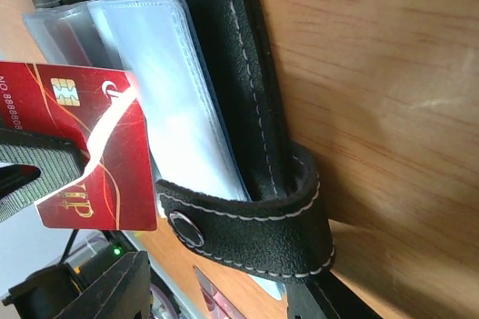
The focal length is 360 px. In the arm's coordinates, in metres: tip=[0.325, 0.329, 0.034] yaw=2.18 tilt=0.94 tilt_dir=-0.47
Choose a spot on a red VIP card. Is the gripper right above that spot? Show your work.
Red VIP card: at (87, 105)
Going straight down, the gripper lands at: (275, 223)
Gap right in the image ~ -0.073 m
Gap up in the image ~ 0.008 m
Image right, in the arm's axes = (cos(yaw), sin(yaw)) = (cos(2.18), sin(2.18)) = (-0.572, 0.820)
Image up, in the arm's axes = (-sin(yaw), cos(yaw)) = (-0.820, -0.572)
Move = gap right * image right + gap up * image up = -0.073 * (-0.572, 0.820) + 0.008 * (-0.820, -0.572) = (0.035, -0.064) m
Target = tip + move = (0.325, 0.329) + (0.035, -0.064) = (0.360, 0.265) m
Length of the move = sqrt(0.035**2 + (-0.064)**2) = 0.073 m
Lined up (within 0.02 m)? 0.073 >= 0.02, so no
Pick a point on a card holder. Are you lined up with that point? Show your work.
Card holder: at (274, 236)
Going straight down, the gripper lands at: (275, 223)
Gap right in the image ~ 0.013 m
Gap up in the image ~ 0.035 m, ignoring height (the point only appears below the landing spot because of the viewpoint)
Image right, in the arm's axes = (cos(yaw), sin(yaw)) = (cos(2.18), sin(2.18)) = (-0.572, 0.820)
Image up, in the arm's axes = (-sin(yaw), cos(yaw)) = (-0.820, -0.572)
Move = gap right * image right + gap up * image up = 0.013 * (-0.572, 0.820) + 0.035 * (-0.820, -0.572) = (-0.036, -0.009) m
Target = tip + move = (0.325, 0.329) + (-0.036, -0.009) = (0.289, 0.320) m
Length of the move = sqrt((-0.036)**2 + (-0.009)**2) = 0.037 m
Lined up (within 0.02 m)? 0.037 >= 0.02, so no
